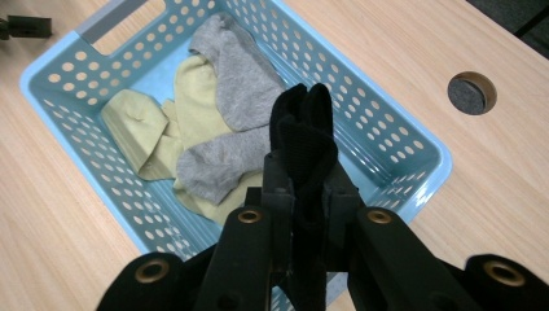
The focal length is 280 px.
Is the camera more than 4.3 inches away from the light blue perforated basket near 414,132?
Yes
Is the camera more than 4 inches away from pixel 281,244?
No
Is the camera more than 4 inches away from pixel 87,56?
Yes
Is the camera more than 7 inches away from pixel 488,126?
Yes
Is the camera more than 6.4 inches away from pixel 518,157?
Yes
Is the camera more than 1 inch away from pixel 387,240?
Yes
